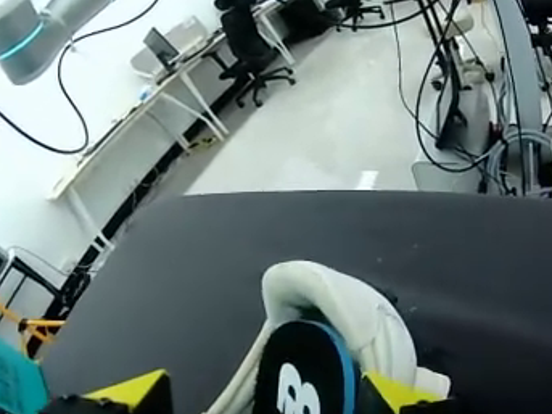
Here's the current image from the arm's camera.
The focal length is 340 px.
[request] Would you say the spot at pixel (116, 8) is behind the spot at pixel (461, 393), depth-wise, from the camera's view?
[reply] Yes.
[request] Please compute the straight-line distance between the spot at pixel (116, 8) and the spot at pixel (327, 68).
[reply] Roughly 2.16 meters.
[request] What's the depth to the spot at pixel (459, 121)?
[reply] Roughly 0.94 meters.
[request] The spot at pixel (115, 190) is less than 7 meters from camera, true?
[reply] Yes.
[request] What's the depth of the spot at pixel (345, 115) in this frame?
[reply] Roughly 2.13 meters.
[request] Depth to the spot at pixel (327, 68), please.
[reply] Roughly 2.94 meters.
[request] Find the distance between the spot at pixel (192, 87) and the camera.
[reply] Roughly 2.89 meters.
